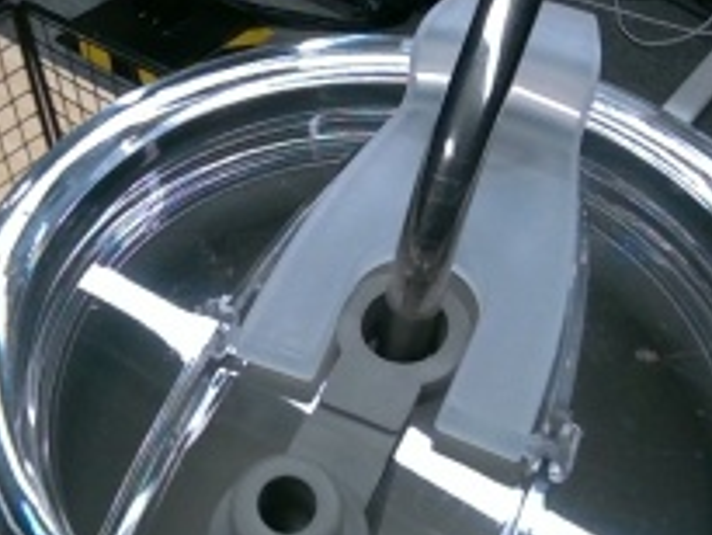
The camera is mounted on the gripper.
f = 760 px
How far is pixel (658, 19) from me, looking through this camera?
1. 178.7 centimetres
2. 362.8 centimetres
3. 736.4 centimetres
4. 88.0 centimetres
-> 1.
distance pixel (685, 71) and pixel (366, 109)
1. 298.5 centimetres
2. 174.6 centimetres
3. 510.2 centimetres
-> 2.
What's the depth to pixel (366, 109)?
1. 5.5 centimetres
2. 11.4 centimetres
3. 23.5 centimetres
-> 2.
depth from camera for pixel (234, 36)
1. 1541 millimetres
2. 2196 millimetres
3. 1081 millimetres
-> 1.
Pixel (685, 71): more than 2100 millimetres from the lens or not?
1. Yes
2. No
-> 2.
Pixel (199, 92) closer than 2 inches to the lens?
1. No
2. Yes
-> 1.
